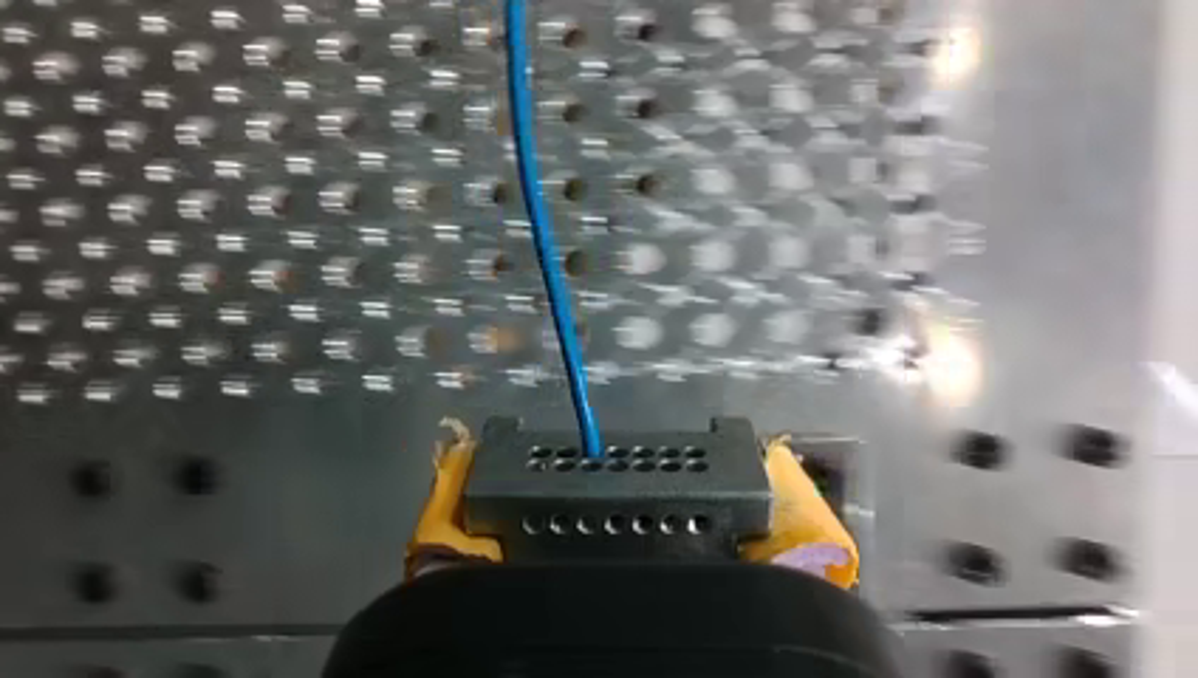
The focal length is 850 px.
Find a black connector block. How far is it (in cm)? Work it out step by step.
Position in the image: (620, 473)
Endpoints: (467, 490), (769, 490)
Apparent size = 769 - 467 = 302 px
True size ≈ 4.2 cm
Distance from the camera = focal length × true size / apparent size = 850 × 4.2 / 302 = 11.8 cm
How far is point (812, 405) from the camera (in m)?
0.226
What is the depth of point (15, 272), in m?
0.238
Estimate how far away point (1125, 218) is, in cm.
21.8
